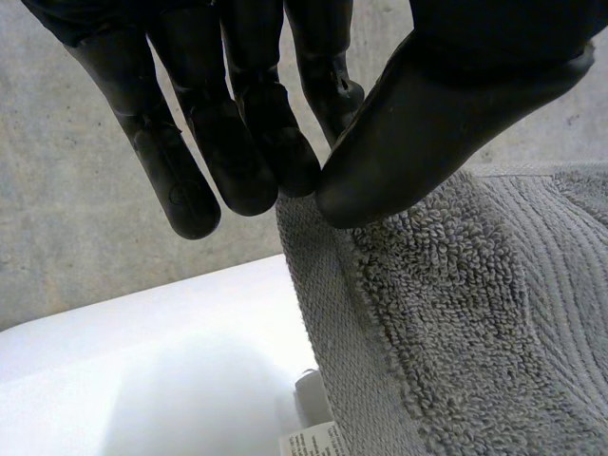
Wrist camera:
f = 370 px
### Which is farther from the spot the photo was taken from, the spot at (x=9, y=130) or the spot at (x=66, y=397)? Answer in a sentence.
The spot at (x=9, y=130) sits farther back.

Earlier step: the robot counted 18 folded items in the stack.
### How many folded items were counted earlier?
The robot counted 18 folded items.

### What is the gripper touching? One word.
Towel

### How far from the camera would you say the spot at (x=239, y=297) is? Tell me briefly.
Estimated at 41.9 centimetres.

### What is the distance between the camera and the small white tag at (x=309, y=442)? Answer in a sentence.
It's roughly 20.7 centimetres from the lens.

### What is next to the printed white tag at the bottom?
The edge of the grey towel is next to the tag.

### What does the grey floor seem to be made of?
The floor seems to be made of concrete.

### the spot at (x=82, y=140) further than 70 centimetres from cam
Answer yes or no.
no

